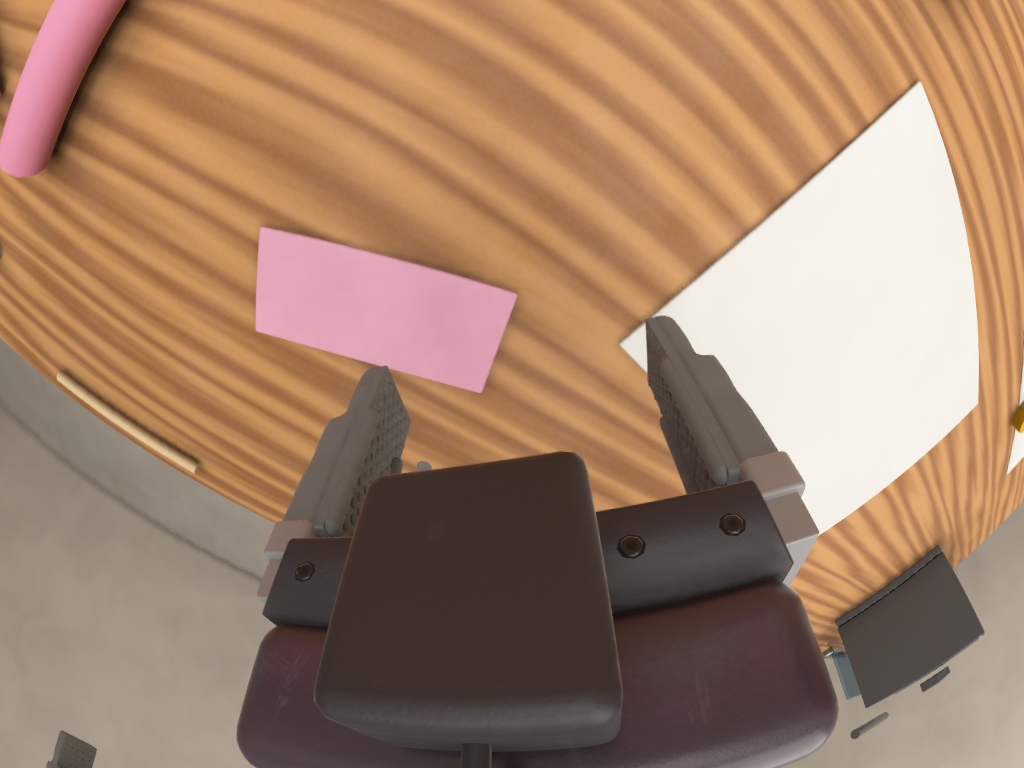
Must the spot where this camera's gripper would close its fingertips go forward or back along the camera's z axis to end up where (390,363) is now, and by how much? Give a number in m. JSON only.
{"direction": "forward", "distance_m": 0.057}

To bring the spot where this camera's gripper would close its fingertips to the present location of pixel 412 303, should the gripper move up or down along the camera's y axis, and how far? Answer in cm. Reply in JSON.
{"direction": "up", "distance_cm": 3.4}

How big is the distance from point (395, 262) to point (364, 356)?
2.16 inches

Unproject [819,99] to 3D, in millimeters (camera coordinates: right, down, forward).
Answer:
(145, -134, 133)

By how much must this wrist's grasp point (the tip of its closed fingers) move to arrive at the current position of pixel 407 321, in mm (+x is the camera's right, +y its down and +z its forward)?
(-53, -26, 43)

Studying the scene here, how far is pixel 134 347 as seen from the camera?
0.21 metres

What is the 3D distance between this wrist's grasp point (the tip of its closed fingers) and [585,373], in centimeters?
7.3

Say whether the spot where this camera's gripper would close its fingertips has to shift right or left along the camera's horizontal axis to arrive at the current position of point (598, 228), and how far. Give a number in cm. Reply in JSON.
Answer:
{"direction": "right", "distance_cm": 3.5}

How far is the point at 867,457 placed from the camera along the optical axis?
26.5 cm

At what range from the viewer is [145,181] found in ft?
0.49

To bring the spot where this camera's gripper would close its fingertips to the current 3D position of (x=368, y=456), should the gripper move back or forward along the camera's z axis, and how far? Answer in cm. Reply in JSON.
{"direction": "back", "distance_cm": 3.1}

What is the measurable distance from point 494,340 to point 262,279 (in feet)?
0.40

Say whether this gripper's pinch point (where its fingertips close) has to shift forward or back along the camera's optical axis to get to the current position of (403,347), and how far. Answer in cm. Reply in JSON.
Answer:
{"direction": "forward", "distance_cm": 5.1}

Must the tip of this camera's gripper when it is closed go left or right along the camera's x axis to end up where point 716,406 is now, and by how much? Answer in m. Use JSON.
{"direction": "right", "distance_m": 0.049}

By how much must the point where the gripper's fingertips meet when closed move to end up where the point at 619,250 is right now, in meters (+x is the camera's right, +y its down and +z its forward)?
(0.046, -0.056, 0.026)

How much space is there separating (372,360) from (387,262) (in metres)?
0.06

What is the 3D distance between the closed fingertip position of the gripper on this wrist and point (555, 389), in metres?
0.07

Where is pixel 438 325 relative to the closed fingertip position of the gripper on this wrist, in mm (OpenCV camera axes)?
(-38, -24, 45)

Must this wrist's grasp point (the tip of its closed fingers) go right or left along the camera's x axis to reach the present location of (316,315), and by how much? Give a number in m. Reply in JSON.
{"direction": "left", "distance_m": 0.101}

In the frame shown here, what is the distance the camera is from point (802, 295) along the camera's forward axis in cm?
19.0
